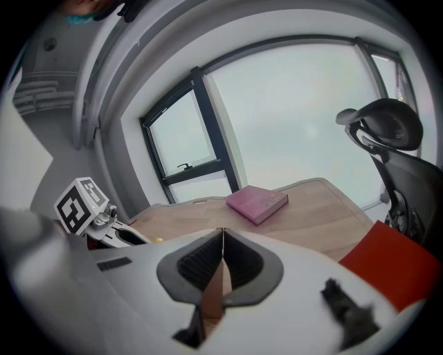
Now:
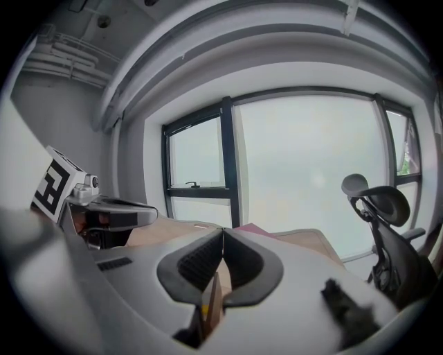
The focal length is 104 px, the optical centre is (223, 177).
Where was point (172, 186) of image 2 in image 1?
[167, 175]
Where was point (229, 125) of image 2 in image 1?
[205, 96]
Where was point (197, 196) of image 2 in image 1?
[192, 177]
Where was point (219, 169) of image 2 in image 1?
[207, 143]
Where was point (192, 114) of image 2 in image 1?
[165, 96]
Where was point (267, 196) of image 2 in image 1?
[262, 158]
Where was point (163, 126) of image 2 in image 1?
[140, 119]
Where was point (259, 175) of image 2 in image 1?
[248, 138]
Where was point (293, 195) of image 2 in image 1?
[288, 151]
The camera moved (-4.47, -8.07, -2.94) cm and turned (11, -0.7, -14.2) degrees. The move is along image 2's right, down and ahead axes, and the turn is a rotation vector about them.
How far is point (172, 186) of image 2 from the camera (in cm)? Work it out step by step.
Match in image 1: (167, 175)
Lens distortion: small
Without the rotation = (167, 175) rotated by (-11, 0.7, 14.2) degrees = (168, 181)
Parallax in y = 181 - 186 = -5 px, too small to triangulate
Depth by eye ~ 125.0 cm
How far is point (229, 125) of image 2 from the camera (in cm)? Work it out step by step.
Match in image 1: (205, 96)
Lens distortion: too large to triangulate
Depth by eye ~ 85.6 cm
